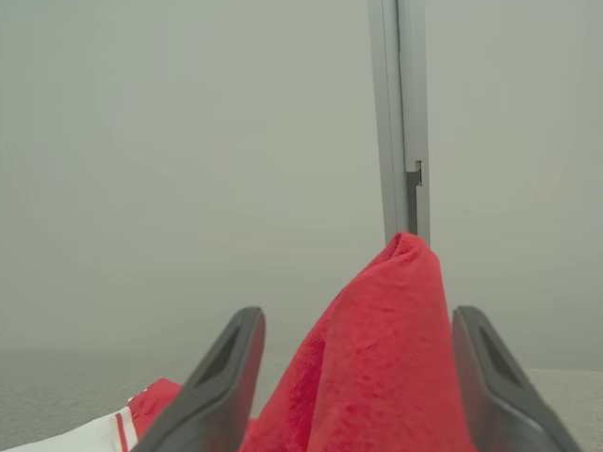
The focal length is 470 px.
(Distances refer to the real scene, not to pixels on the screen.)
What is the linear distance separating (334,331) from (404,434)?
4.4cm

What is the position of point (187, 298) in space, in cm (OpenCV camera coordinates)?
(-19.6, 12.9, 82.4)

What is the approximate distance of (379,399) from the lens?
14.5 centimetres

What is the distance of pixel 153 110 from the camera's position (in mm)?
747

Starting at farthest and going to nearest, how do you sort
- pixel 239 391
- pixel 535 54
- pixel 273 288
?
1. pixel 273 288
2. pixel 535 54
3. pixel 239 391

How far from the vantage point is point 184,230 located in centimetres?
78.7

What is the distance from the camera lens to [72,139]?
80.6 centimetres

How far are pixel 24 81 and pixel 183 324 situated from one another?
464 mm

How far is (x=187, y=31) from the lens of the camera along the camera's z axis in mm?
698

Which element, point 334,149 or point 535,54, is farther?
point 334,149

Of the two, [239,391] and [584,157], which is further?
[584,157]

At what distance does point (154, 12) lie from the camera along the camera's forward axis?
27.80 inches

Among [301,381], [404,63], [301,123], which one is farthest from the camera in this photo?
[301,123]

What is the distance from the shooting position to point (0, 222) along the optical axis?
907 mm

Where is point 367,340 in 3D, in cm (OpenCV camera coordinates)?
(2.3, 4.0, 15.6)

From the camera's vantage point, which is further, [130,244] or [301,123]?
[130,244]

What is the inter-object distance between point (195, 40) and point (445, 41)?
1.129 feet

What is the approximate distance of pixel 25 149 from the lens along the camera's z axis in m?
0.84

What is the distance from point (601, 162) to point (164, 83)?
2.006 feet

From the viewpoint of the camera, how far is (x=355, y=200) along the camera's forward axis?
26.77 inches

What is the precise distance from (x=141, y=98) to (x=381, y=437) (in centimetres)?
70.9

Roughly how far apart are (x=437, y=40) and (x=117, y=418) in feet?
1.78

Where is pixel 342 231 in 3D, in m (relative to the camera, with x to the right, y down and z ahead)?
(0.062, 0.009, 0.698)
